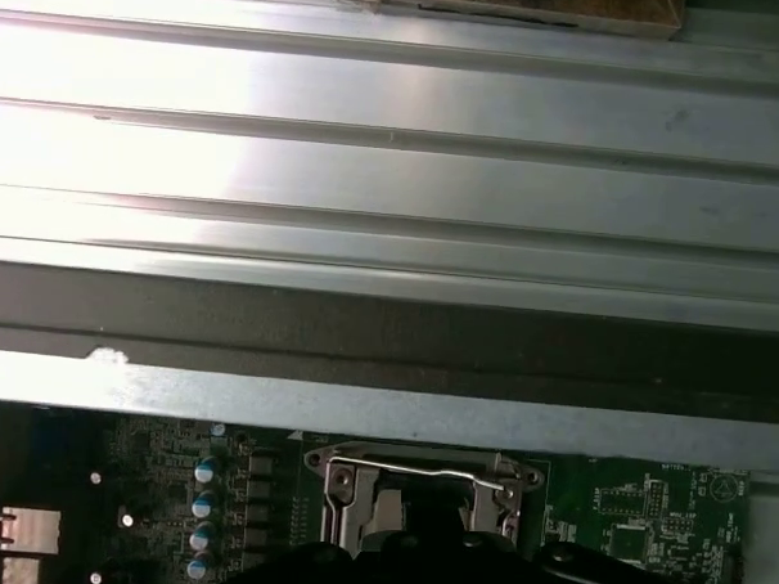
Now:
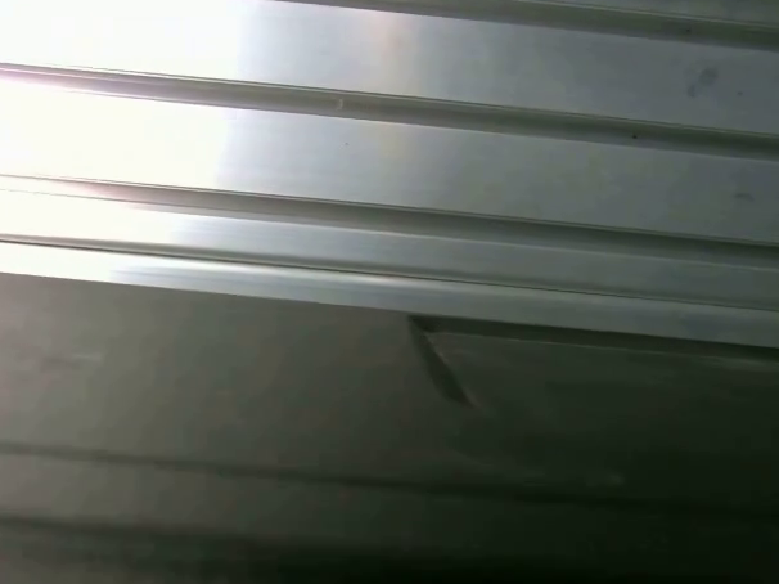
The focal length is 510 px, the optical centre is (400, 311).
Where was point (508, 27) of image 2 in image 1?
[522, 77]
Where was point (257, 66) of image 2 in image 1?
[322, 109]
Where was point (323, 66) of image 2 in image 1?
[374, 109]
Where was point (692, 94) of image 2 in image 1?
[669, 130]
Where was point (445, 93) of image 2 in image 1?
[472, 130]
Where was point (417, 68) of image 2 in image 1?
[449, 110]
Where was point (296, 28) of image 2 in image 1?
[353, 79]
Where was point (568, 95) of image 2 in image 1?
[570, 131]
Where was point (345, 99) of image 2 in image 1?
[391, 135]
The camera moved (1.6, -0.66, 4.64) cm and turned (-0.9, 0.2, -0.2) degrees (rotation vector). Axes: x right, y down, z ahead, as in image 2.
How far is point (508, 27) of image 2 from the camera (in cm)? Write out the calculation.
In image 1: (522, 77)
Lens distortion: small
Without the rotation = (522, 77) rotated by (0.9, -0.2, 0.2) degrees = (522, 68)
Shift in y = 68 - 27 = 41 px
Pixels from centre = 68 - 311 = -243 px
Depth = (focal length * move down - pixels from centre * move ahead) / shift = (510 * (-0.66) - (-243) * 4.64) / 41 = (-336.6 - (-1127.52)) / 41 = 790.92 / 41 = 19.3 cm
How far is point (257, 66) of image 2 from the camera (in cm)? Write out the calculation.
In image 1: (322, 109)
Lens distortion: small
Without the rotation = (322, 109) rotated by (0.9, -0.2, 0.2) degrees = (320, 99)
Shift in x = 320 - 257 = 63 px
Pixels from centre = 320 - 400 = -80 px
Depth = (focal length * move right - pixels from centre * move ahead) / shift = (510 * 1.6 - (-80) * 4.64) / 63 = (816 - (-371.2)) / 63 = 1187.2 / 63 = 18.8 cm
